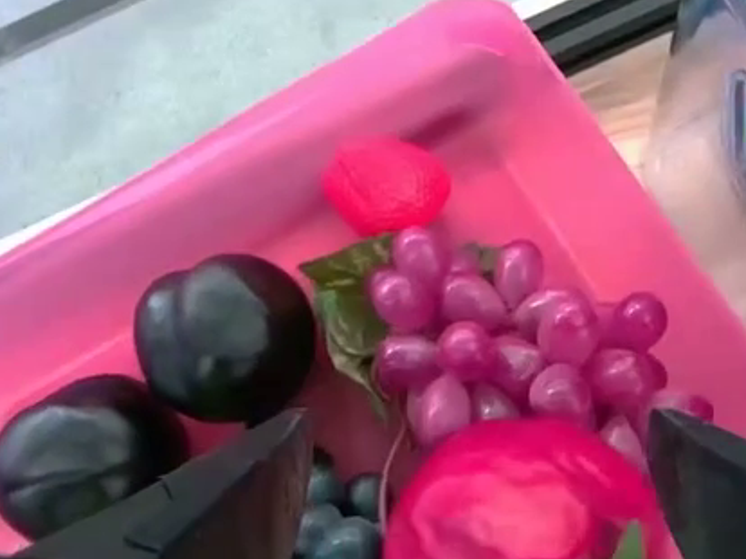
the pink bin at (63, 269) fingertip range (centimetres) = 15.5
